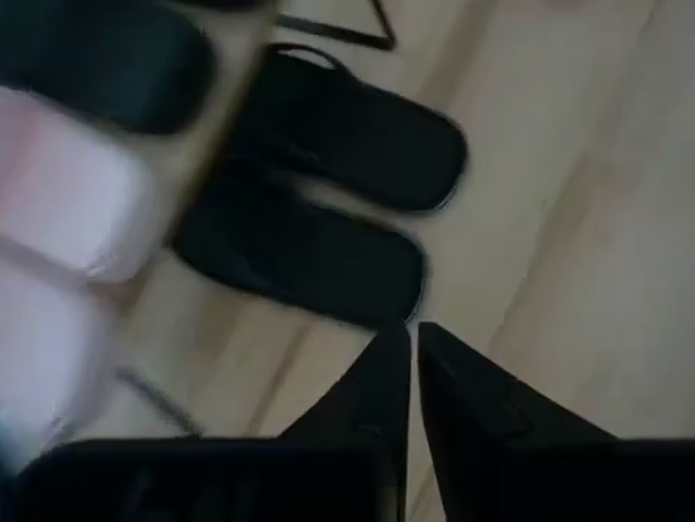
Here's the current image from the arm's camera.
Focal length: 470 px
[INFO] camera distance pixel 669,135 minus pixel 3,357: 4 centimeters.
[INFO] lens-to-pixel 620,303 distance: 30 centimeters.
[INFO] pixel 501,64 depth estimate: 36 centimeters.
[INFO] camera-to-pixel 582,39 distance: 34 centimeters.
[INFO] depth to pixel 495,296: 33 centimeters.
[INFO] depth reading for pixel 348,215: 37 centimeters.
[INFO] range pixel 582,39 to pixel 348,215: 22 centimeters.
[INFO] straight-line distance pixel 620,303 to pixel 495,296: 8 centimeters.
